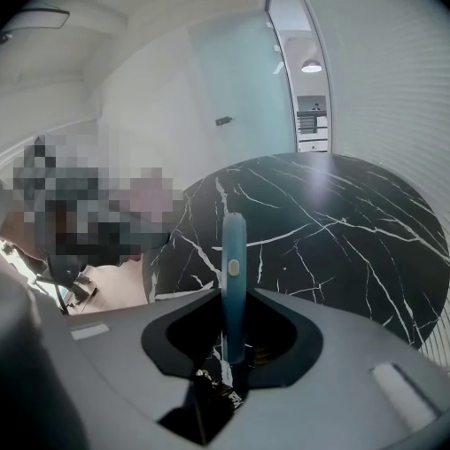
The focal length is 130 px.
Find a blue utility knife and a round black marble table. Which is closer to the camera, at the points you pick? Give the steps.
Blue utility knife: at (234, 284), depth: about 8.3 cm
Round black marble table: at (336, 221), depth: about 20.8 cm
Comparison: 8.3 < 20.8
Closer: blue utility knife
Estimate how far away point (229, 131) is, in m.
1.456
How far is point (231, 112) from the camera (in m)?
1.310
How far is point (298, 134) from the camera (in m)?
1.397
